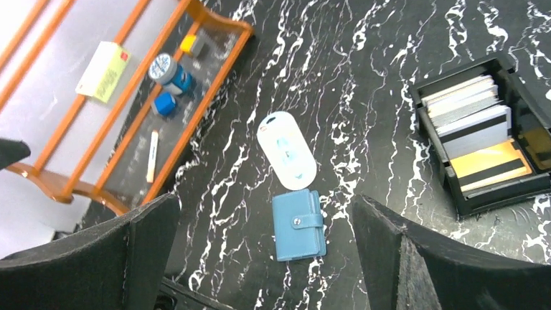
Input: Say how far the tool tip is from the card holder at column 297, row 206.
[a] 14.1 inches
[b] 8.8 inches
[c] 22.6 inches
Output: a
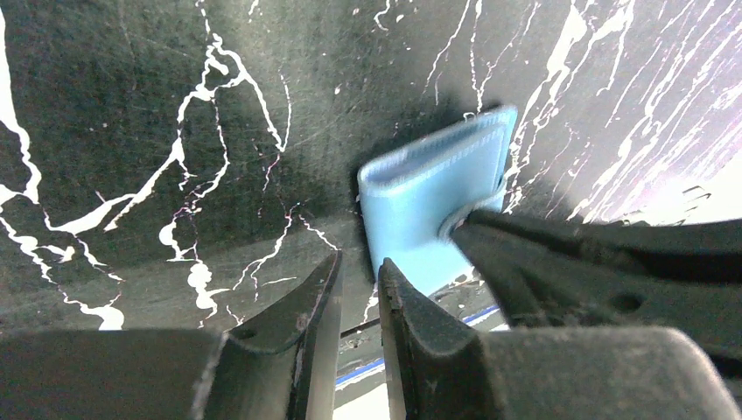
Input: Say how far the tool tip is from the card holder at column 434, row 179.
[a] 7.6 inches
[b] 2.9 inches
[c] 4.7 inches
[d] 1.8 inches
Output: d
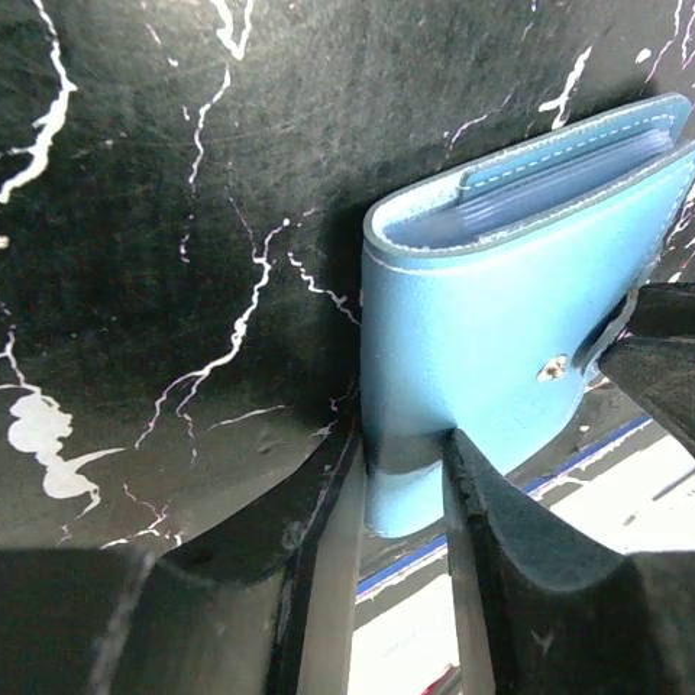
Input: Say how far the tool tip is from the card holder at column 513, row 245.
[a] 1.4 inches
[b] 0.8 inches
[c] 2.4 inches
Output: c
